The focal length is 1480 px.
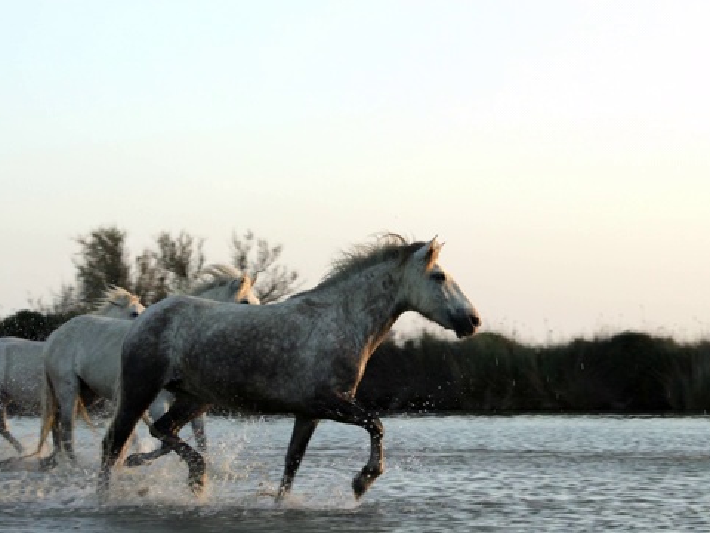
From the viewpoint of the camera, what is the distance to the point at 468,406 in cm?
2753

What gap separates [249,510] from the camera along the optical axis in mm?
10257

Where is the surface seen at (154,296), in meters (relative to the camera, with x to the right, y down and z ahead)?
(-4.60, 0.70, 34.06)

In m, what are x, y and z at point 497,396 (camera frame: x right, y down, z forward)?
(2.62, 2.37, 27.19)

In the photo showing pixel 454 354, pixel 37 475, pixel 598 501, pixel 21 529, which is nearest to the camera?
pixel 21 529

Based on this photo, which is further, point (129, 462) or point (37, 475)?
point (37, 475)

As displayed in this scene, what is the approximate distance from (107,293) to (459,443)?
4.70 metres

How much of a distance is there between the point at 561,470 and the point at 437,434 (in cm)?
630

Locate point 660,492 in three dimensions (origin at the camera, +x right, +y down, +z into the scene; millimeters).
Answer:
(2345, 1732, 11393)

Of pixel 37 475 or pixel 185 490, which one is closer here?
pixel 185 490

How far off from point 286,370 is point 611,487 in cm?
313

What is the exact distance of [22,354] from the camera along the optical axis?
16.9 meters

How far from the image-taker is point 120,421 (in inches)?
426

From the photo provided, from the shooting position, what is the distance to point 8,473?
14.3m

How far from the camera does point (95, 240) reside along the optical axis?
3471 centimetres

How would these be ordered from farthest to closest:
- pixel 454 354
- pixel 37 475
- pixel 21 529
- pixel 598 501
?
pixel 454 354
pixel 37 475
pixel 598 501
pixel 21 529

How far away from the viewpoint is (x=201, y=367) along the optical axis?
1041 centimetres

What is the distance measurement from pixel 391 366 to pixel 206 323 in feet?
59.8

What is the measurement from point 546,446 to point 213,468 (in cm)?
482

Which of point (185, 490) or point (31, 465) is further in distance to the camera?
point (31, 465)

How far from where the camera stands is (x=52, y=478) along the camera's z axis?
12755mm

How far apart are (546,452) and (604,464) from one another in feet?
5.82

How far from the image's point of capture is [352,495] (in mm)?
11086
